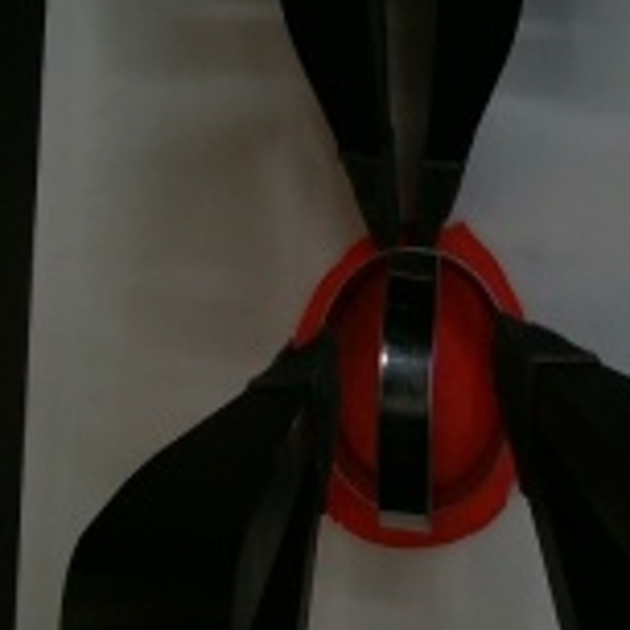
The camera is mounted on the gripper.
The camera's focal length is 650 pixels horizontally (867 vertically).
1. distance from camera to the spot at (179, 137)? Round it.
About 9 inches
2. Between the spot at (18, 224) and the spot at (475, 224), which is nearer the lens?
The spot at (475, 224)
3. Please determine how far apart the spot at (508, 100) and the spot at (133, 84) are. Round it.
About 5 inches
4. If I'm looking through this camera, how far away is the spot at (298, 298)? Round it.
About 9 inches
